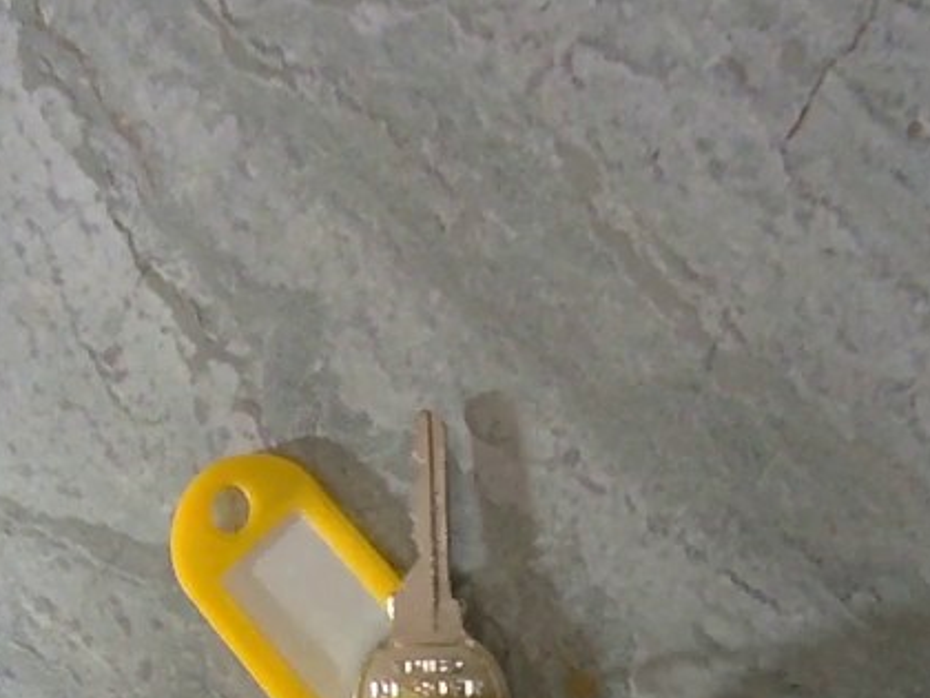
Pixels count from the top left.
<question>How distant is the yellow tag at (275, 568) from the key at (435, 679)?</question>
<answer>approx 2.5 centimeters</answer>
